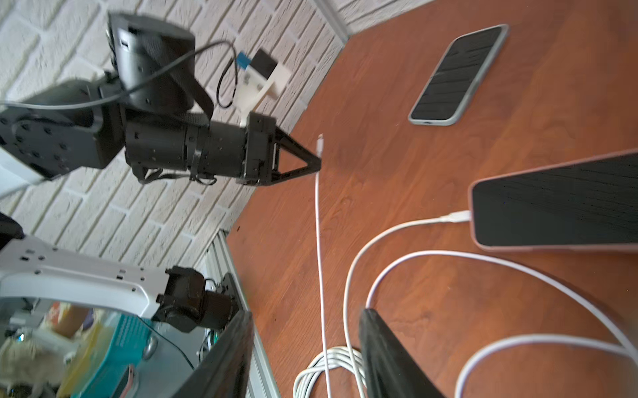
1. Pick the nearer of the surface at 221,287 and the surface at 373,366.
The surface at 373,366
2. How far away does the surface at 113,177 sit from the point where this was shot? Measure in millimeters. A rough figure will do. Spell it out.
Five hundred thirty-nine millimetres
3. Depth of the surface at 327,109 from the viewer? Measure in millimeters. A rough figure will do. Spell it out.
Five hundred eighty-four millimetres
